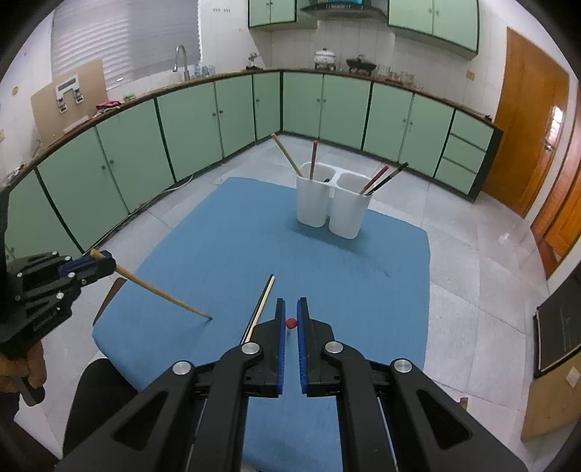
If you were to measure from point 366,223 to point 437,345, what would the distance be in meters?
0.725

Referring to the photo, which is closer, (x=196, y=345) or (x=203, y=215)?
(x=196, y=345)

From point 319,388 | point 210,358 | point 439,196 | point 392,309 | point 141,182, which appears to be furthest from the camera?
point 439,196

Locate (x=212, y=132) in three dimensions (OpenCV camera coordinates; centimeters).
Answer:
(-62.1, -90.8, 151.7)

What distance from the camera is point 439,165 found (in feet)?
5.040

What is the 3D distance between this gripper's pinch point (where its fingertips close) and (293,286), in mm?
259

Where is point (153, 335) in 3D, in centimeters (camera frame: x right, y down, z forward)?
(-23.5, 15.0, 30.7)

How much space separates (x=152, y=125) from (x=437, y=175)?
2.271m

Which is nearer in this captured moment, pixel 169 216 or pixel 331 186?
pixel 331 186

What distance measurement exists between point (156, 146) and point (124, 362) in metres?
1.414

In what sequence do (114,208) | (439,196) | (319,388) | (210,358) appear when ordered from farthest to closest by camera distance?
(439,196)
(114,208)
(210,358)
(319,388)

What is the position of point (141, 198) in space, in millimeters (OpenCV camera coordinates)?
(-1043, -340, 1272)

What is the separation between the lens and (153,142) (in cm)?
115.3

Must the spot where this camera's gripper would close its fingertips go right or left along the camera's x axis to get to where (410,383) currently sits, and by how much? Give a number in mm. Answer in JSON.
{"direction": "right", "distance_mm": 35}

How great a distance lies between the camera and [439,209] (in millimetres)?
1424

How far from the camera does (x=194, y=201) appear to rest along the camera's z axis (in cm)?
140.2

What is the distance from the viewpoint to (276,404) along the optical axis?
9.91 inches

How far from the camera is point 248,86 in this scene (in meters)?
1.555

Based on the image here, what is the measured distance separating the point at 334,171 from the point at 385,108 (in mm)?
1655

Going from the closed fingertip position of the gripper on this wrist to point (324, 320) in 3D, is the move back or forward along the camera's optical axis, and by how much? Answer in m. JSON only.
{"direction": "forward", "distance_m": 0.213}

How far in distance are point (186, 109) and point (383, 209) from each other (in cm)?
153.5

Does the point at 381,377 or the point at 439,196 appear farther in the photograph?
the point at 439,196

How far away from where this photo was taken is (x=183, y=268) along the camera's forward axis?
1.335ft

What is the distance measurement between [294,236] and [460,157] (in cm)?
183.4

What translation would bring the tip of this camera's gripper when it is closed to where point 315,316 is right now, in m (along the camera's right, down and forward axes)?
(0.038, 0.074, 0.219)

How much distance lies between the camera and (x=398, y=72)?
4.960ft

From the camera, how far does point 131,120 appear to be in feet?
3.041
